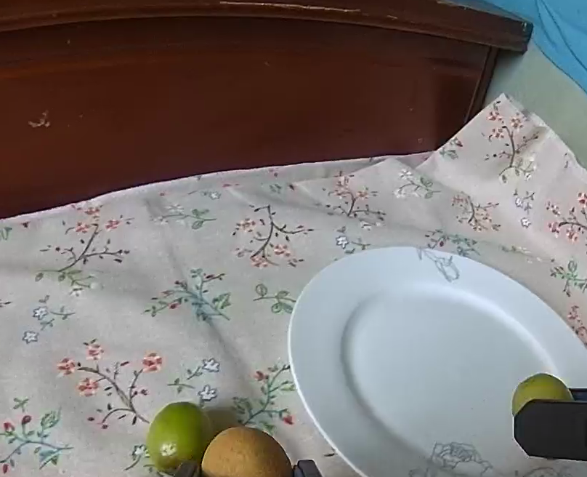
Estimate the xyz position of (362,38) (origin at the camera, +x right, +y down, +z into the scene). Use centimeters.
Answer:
(5.3, -15.3, 39.1)

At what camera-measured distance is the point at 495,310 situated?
34.8cm

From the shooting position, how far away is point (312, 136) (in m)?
0.433

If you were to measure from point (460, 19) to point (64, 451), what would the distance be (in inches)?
15.93

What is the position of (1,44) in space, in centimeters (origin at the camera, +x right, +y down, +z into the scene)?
(-17.1, -12.6, 28.1)

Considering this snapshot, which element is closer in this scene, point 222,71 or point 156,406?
point 156,406

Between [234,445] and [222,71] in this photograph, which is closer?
[234,445]

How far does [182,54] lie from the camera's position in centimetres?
34.1

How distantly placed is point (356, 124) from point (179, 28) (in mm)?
173

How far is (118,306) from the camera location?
0.294 meters

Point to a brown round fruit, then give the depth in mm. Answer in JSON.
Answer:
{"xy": [246, 473], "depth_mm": 134}

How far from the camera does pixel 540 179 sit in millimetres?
434

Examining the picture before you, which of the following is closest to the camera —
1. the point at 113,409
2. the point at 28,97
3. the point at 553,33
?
the point at 113,409

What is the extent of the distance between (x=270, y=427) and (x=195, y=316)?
8.1cm

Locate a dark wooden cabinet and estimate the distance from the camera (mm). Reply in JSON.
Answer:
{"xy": [207, 97], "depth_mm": 371}

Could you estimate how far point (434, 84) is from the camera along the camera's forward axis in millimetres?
451

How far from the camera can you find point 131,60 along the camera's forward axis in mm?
328

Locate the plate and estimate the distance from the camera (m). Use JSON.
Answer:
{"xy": [425, 366], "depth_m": 0.297}

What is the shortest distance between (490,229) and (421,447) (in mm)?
249

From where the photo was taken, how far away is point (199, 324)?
29.4 centimetres
